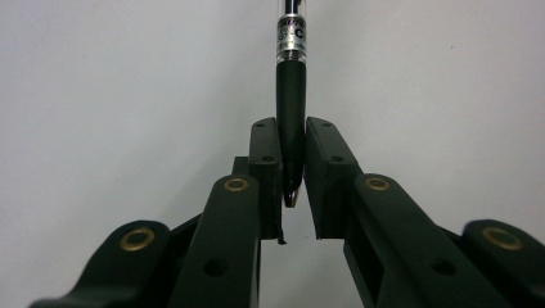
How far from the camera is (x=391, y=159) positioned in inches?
6.06

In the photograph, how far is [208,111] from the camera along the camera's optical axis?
0.539 feet

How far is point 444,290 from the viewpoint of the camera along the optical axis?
4.6cm

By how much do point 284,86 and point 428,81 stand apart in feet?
0.36

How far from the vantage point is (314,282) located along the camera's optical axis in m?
0.14

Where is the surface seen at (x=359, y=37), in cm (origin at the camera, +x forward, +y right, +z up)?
(16.7, 5.2, 7.0)

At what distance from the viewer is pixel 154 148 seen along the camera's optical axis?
0.531ft

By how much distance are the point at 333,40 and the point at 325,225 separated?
0.12m

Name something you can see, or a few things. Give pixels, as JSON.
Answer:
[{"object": "clear barrel", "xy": [292, 108]}]

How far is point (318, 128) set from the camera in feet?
0.32

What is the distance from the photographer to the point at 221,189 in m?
0.07

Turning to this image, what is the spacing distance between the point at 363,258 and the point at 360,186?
0.061ft

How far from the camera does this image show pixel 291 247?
0.15 meters

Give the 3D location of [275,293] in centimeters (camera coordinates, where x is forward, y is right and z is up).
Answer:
(14.5, 0.2, -7.3)

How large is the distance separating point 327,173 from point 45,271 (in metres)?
0.17

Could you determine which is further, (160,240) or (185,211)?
(185,211)

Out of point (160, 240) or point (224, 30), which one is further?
point (224, 30)
